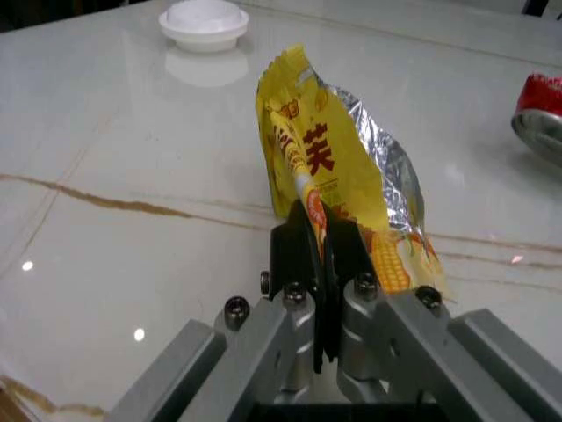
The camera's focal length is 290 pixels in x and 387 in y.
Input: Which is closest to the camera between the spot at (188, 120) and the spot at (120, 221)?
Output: the spot at (120, 221)
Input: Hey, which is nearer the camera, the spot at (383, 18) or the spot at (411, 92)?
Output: the spot at (411, 92)
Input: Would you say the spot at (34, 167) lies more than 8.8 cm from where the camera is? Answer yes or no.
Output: yes
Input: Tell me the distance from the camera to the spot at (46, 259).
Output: 11.4 cm
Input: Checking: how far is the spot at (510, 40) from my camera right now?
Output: 41.7 cm
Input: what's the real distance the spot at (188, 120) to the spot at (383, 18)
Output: 38.9 cm
